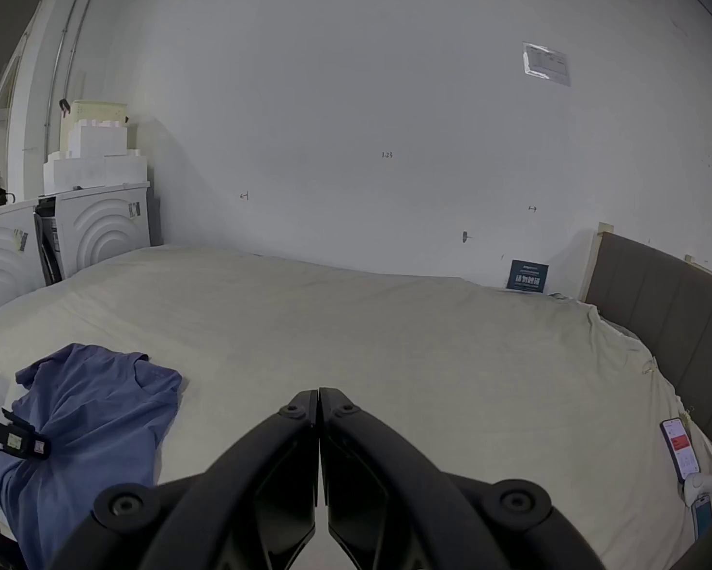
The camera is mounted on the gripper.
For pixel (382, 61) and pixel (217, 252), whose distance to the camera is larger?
pixel (217, 252)
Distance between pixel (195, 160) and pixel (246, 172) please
approx. 347 mm
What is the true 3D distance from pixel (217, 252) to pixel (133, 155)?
approx. 779 mm
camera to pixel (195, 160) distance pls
approx. 1162 mm
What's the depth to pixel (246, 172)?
approx. 1134 mm
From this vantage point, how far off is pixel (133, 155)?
approx. 1028 mm
